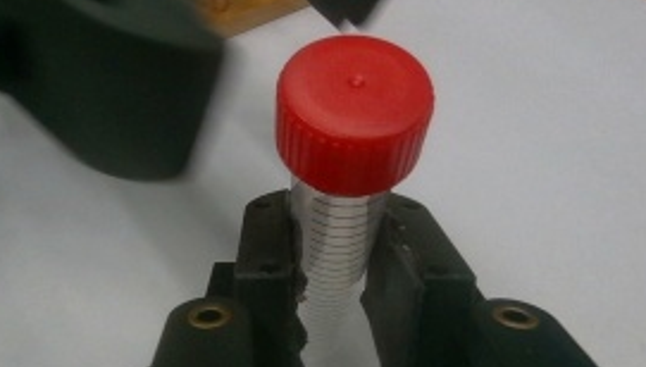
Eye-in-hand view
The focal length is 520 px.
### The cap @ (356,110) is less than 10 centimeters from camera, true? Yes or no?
yes

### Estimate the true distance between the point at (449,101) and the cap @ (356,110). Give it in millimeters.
265 millimeters

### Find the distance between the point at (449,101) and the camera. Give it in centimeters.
30.9 centimeters

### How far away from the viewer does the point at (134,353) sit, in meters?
0.199 meters

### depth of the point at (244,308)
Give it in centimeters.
6.9 centimeters

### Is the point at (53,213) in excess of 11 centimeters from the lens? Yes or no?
yes

